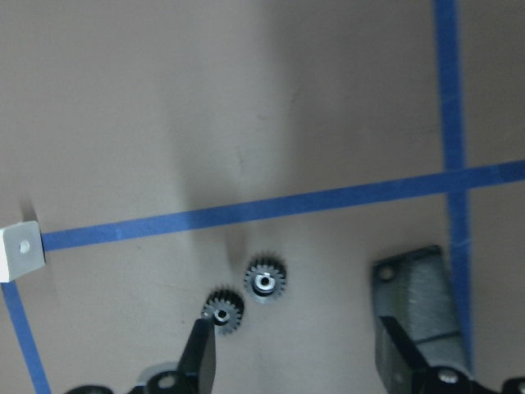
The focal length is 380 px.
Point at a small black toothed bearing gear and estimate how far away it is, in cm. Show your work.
Location: (265, 277)
Edge pixels: (265, 254), (265, 303)
Size in the image = 303 − 254 = 49 px
True size ≈ 2.7 cm
Distance = focal length × true size / size in the image = 380 × 2.7 / 49 = 20.9 cm
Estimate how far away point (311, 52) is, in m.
0.174
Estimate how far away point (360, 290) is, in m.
0.198
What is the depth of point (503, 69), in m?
0.170
